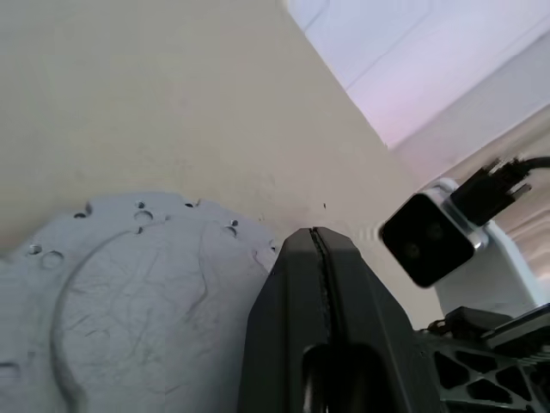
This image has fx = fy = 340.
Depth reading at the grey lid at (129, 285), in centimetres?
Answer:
7.9
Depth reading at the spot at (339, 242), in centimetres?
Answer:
8.6
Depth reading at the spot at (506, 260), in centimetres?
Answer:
14.4
